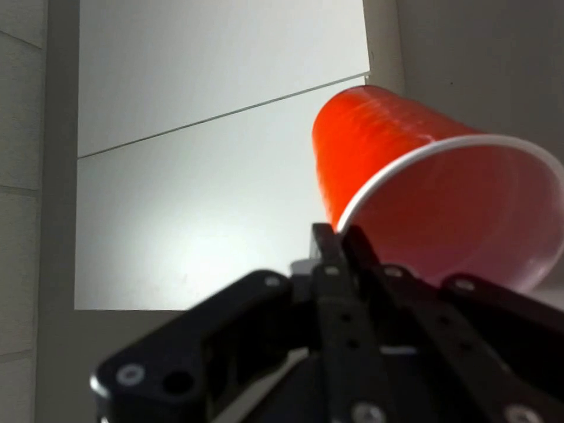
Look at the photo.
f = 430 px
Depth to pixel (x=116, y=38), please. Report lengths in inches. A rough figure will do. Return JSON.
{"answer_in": 35}
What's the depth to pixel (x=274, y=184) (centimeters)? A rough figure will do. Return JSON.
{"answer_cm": 64}
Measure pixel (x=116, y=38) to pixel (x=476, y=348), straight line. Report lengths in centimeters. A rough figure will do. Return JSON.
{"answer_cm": 97}
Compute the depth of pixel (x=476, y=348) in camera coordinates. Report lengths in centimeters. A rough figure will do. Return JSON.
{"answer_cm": 9}
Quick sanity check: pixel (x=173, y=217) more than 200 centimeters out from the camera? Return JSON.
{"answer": false}
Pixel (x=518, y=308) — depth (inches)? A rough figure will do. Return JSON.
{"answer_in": 4}
